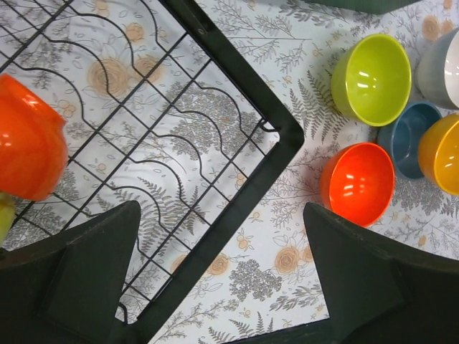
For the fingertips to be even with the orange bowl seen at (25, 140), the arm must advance 56 millimeters.
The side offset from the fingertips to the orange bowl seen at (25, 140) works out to 134 millimeters to the left.
